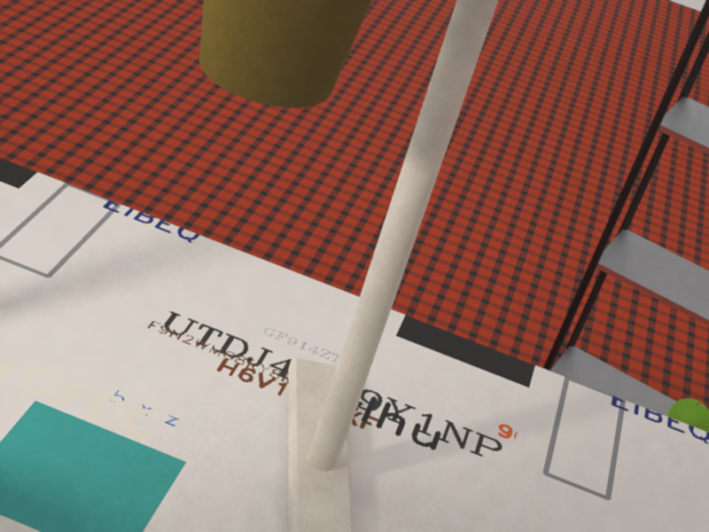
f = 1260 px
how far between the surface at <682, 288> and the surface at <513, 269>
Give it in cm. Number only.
53.2
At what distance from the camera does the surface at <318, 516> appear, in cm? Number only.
59.5
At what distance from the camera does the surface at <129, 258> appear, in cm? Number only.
74.6
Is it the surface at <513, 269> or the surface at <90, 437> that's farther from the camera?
surface at <513, 269>
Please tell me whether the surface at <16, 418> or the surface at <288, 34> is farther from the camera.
surface at <16, 418>
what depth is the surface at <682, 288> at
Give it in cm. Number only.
221.1
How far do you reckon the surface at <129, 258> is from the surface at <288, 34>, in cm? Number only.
34.2
